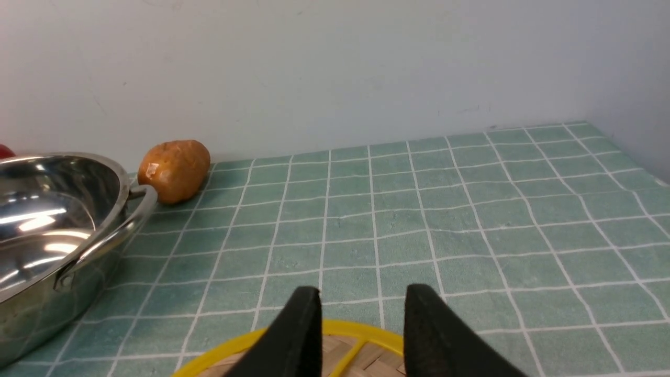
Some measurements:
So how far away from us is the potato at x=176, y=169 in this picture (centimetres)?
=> 46.1 centimetres
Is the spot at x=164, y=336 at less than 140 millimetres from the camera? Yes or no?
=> no
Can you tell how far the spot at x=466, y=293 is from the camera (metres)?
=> 0.330 metres
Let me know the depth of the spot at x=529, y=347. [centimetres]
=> 28.5 centimetres
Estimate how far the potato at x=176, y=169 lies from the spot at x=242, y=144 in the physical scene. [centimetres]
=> 11.7 centimetres
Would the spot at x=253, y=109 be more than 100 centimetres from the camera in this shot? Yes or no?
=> no
